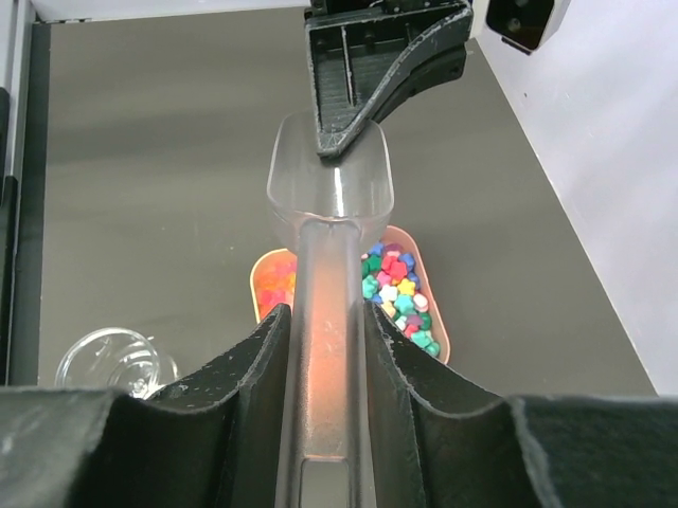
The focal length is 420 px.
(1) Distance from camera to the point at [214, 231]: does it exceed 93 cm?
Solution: No.
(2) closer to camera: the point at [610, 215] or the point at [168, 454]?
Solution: The point at [168, 454].
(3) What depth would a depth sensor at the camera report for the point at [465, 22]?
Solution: 24.3 cm.
